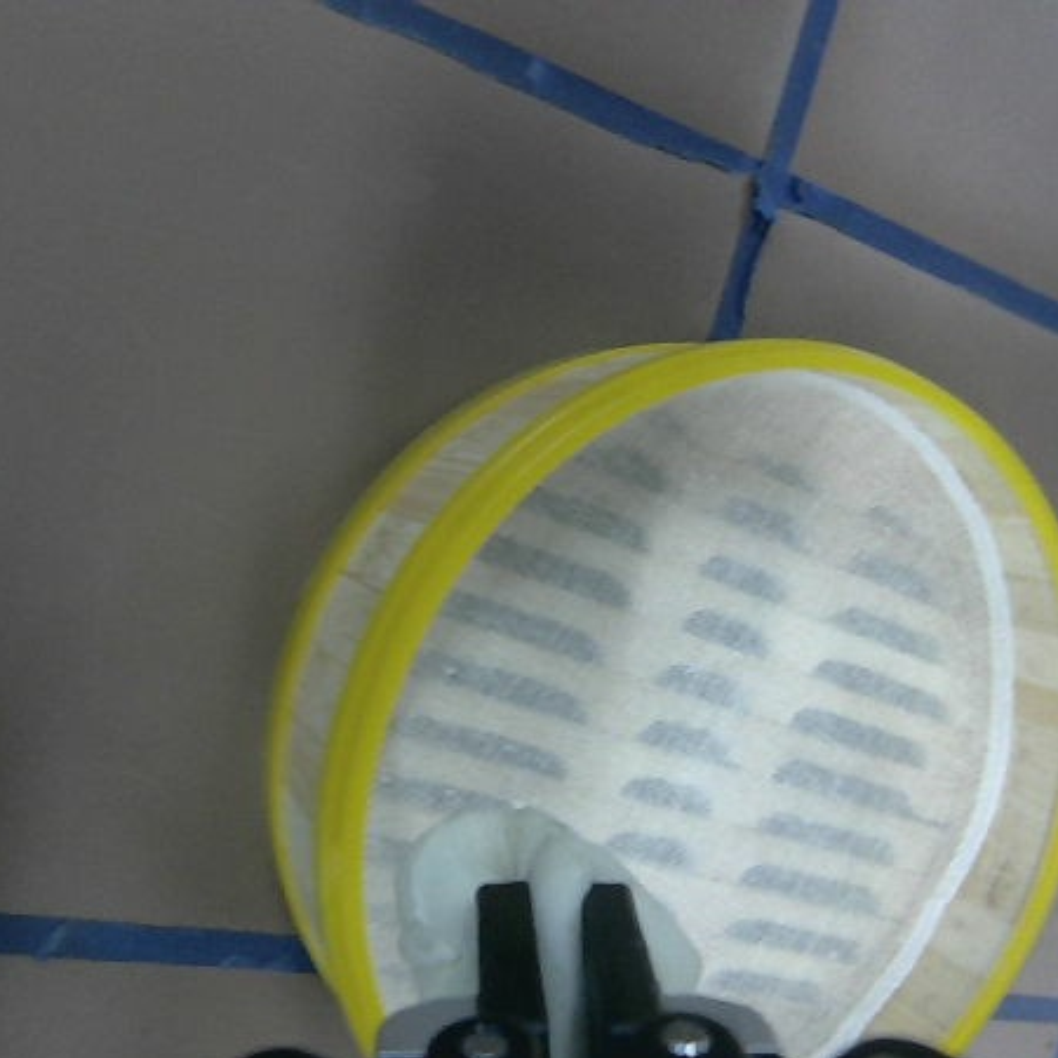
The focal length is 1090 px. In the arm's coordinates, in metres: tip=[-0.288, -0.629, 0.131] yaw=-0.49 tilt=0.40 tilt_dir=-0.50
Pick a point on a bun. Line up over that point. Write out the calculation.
Bun: pixel (469, 868)
Going straight down, the gripper lands at: (315, 738)
Offset right in the picture ≈ -0.007 m (measured parallel to the ground, though from here the point appears right of the landing spot)
Offset up in the picture ≈ 0.010 m (measured parallel to the ground, though from here the point appears below the landing spot)
Picture right, in the arm's axes = (cos(yaw), sin(yaw)) = (cos(-0.49), sin(-0.49)) = (0.882, -0.471)
Picture up, in the arm's axes = (-sin(yaw), cos(yaw)) = (0.471, 0.882)
Move = offset right × picture right + offset up × picture up = -0.007 × (0.882, -0.471) + 0.010 × (0.471, 0.882) = (-0.001, 0.012) m
Target = tip + move = (-0.288, -0.629) + (-0.001, 0.012) = (-0.289, -0.617) m
Distance to move = √((-0.001)² + 0.012²) = 0.012 m
Lined up already (within 0.02 m)? 0.012 < 0.02, so yes
